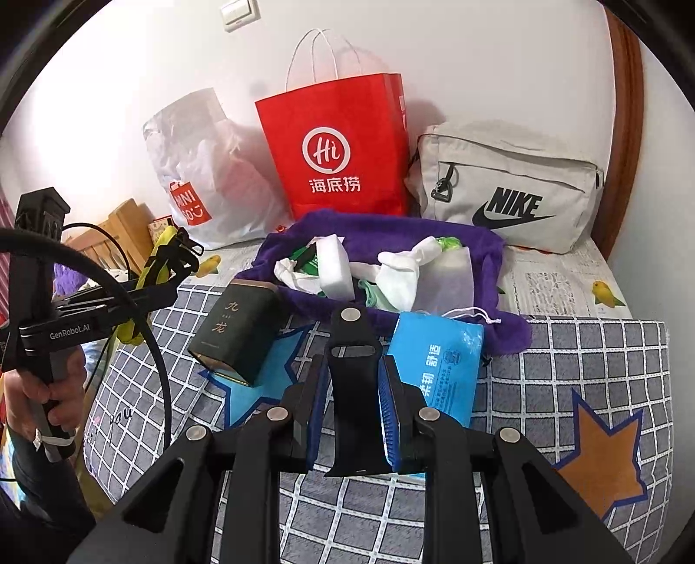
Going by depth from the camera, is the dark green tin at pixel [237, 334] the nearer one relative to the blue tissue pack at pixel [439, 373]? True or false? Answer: False.
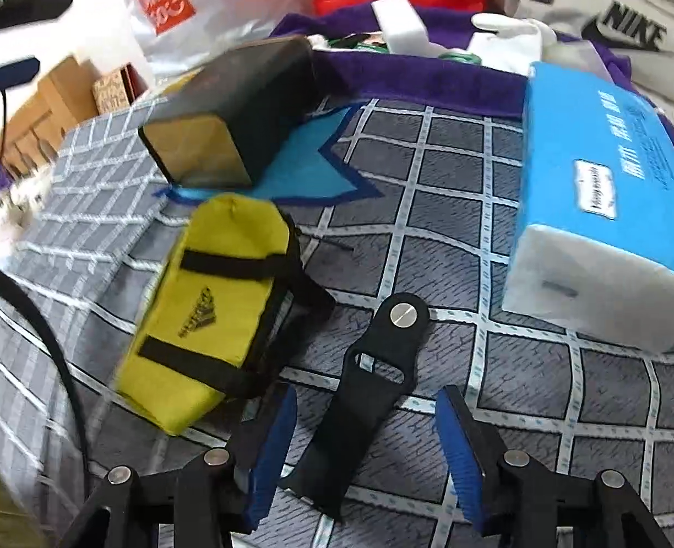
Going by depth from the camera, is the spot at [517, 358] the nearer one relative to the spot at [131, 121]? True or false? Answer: True.
